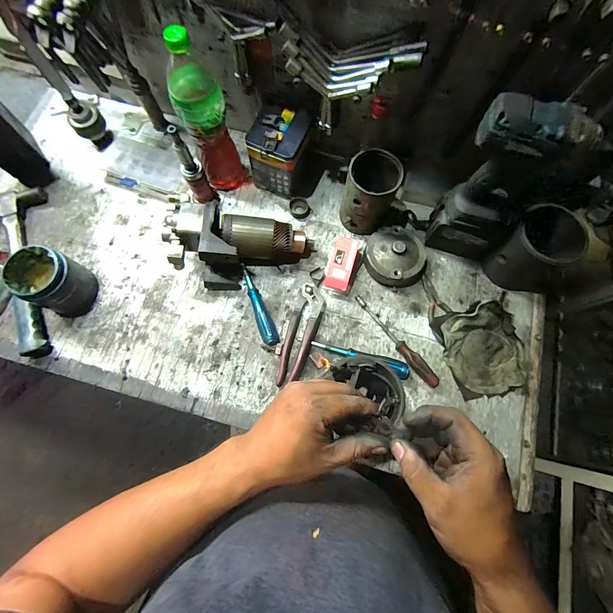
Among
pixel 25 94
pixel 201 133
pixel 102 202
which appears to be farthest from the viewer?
pixel 25 94

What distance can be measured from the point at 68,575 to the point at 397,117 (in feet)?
2.40

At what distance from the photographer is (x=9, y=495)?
1.25 meters

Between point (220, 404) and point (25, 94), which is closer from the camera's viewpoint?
point (220, 404)

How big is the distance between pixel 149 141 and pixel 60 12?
27.5 centimetres

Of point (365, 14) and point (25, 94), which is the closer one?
point (365, 14)

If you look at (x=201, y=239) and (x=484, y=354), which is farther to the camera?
(x=484, y=354)

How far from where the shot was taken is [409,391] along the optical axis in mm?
573

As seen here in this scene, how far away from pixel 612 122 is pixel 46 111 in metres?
1.07

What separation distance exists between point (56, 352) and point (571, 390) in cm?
175.8

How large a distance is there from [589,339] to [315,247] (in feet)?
4.36

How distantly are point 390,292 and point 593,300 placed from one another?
1203 mm

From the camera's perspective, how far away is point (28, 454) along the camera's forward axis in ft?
4.29

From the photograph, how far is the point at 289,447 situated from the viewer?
29.9 cm

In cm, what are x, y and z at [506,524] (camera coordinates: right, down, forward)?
(15.7, 17.2, 25.4)

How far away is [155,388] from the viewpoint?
55.8 cm

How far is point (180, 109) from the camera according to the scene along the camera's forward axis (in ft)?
1.66

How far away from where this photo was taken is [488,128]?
39.1cm

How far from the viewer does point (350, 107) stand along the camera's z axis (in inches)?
23.04

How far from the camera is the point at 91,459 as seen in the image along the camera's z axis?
54.60 inches

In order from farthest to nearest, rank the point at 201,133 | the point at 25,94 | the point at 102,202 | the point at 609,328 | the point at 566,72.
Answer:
1. the point at 609,328
2. the point at 25,94
3. the point at 102,202
4. the point at 201,133
5. the point at 566,72

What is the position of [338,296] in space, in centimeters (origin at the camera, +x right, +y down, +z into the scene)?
(6.2, -1.9, 61.8)

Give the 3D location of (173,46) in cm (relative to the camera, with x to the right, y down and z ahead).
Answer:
(-17.8, -34.8, 43.1)
